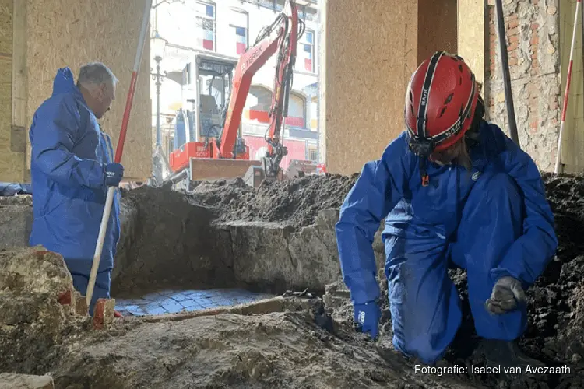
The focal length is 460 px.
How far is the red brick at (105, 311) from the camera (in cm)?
206.6
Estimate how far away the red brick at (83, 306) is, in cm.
209.0
